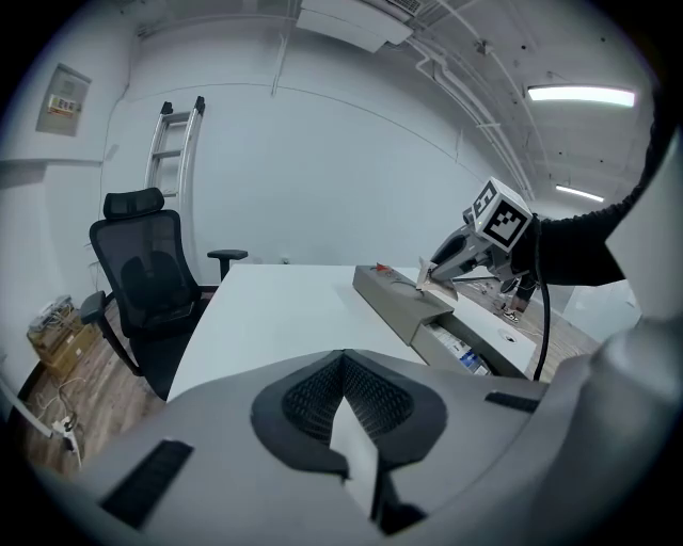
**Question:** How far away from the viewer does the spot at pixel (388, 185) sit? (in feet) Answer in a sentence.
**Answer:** The camera is separated from the spot at pixel (388, 185) by 5.7 ft.

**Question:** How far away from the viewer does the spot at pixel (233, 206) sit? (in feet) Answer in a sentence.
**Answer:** The camera is separated from the spot at pixel (233, 206) by 4.3 ft.

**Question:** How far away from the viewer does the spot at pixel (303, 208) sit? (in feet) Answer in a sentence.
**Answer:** The camera is separated from the spot at pixel (303, 208) by 5.1 ft.

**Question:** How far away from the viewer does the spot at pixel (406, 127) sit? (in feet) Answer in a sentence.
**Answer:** The camera is separated from the spot at pixel (406, 127) by 4.9 ft.

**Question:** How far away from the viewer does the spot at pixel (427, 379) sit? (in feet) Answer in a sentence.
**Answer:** The camera is separated from the spot at pixel (427, 379) by 0.2 ft.

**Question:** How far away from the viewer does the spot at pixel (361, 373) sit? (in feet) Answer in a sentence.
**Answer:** The camera is separated from the spot at pixel (361, 373) by 0.3 ft.

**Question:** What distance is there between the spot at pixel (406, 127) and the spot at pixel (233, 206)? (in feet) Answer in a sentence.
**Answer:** The estimated distance from the spot at pixel (233, 206) to the spot at pixel (406, 127) is 7.1 ft.

